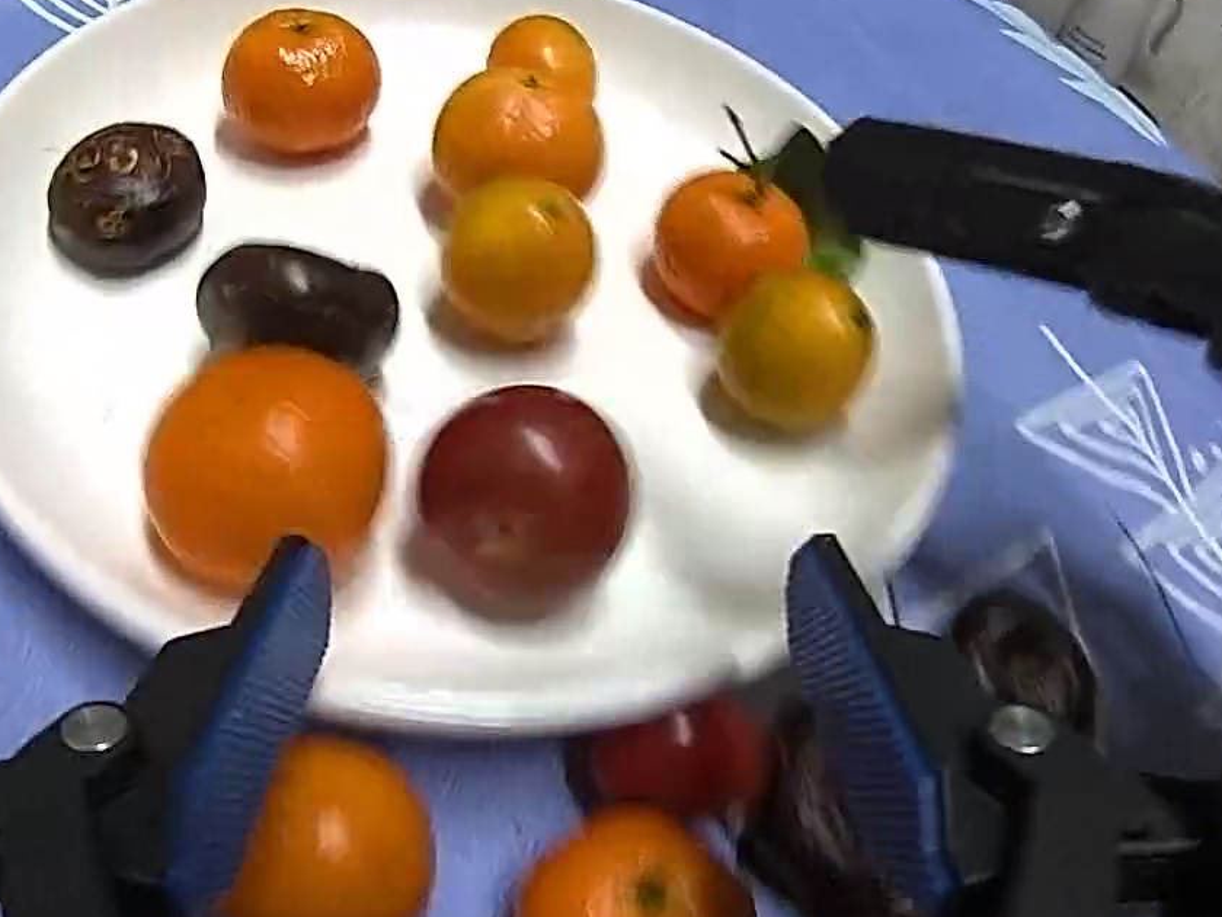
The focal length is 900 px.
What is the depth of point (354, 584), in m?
0.164
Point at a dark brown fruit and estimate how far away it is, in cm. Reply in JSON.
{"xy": [258, 296], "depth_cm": 16.3}
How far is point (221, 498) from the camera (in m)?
0.136
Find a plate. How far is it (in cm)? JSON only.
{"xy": [56, 367], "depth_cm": 17.9}
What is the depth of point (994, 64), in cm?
42.8
